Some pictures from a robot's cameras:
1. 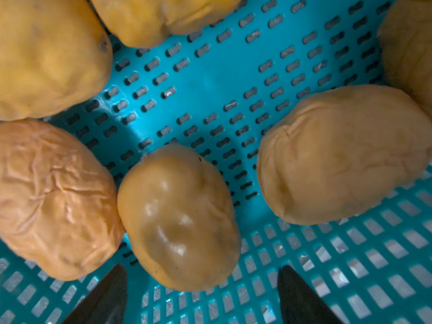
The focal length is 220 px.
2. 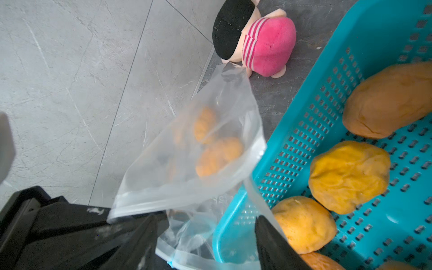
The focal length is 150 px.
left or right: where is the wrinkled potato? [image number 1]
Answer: left
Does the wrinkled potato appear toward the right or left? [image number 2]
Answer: right
